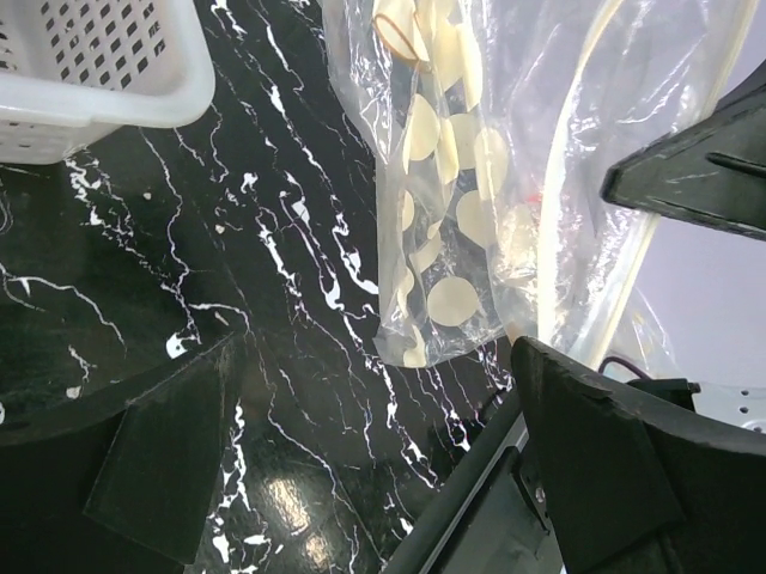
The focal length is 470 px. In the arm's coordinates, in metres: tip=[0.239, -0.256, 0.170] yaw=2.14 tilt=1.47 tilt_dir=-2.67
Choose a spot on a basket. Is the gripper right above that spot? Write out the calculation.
Basket: pixel (89, 66)
Where the gripper would land: (172, 441)
Gap right in the image: about -0.107 m
Gap up in the image: about 0.166 m
Image right, in the arm's axes = (cos(yaw), sin(yaw)) = (cos(2.14), sin(2.14)) = (-0.539, 0.842)
Image up, in the arm's axes = (-sin(yaw), cos(yaw)) = (-0.842, -0.539)
Move = gap right * image right + gap up * image up = -0.107 * (-0.539, 0.842) + 0.166 * (-0.842, -0.539) = (-0.082, -0.180) m
Target = tip + move = (0.239, -0.256) + (-0.082, -0.180) = (0.157, -0.436) m
Length of the move = sqrt((-0.082)^2 + (-0.180)^2) = 0.198 m
Lined up (within 0.02 m)? 0.198 >= 0.02, so no
